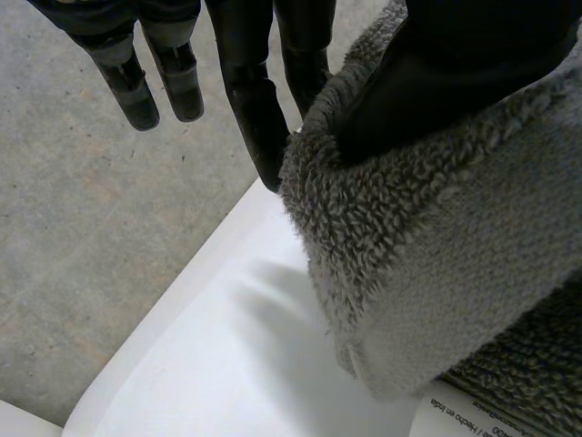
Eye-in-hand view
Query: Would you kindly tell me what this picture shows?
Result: It shows a black robotic hand gripping a grey towel above a white surface.
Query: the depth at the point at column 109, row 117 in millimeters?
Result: 459
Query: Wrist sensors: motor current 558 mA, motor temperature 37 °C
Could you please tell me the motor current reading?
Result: The motor current is 558 mA.
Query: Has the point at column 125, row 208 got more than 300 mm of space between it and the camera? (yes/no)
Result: Yes.
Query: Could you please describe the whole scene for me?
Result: A black robotic hand with several jointed fingers is holding a grey, fluffy towel over a smooth white surface. A white label with printed text is partly visible near the bottom, and a speckled grey floor can be seen on the left.
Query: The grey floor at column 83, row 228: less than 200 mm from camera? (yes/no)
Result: No.
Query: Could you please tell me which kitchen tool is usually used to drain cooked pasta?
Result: A colander.
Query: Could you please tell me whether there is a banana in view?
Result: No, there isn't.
